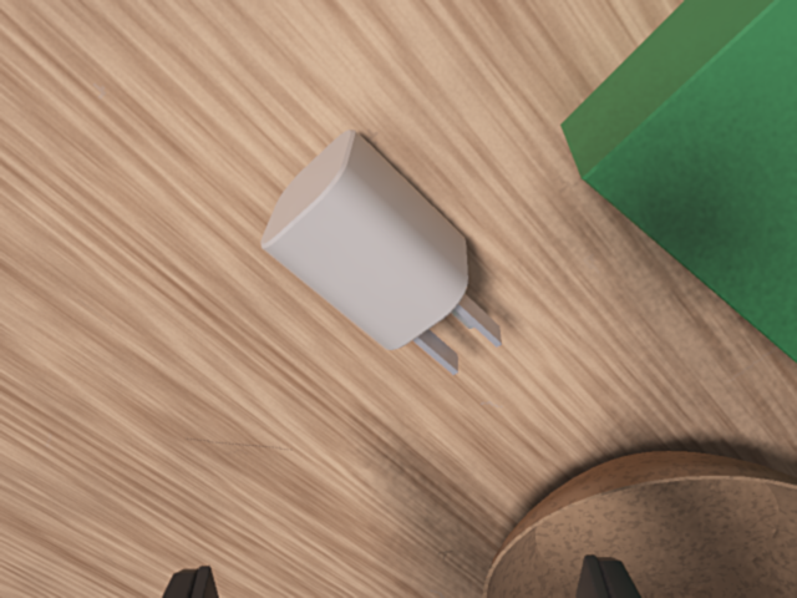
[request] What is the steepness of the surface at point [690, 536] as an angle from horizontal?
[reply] about 0 deg
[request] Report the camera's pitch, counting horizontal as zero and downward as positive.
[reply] about 54 deg
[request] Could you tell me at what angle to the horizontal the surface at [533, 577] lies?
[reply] about 46 deg
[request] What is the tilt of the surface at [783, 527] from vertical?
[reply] about 47 deg
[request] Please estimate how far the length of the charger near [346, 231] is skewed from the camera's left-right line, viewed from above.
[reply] about 46 deg
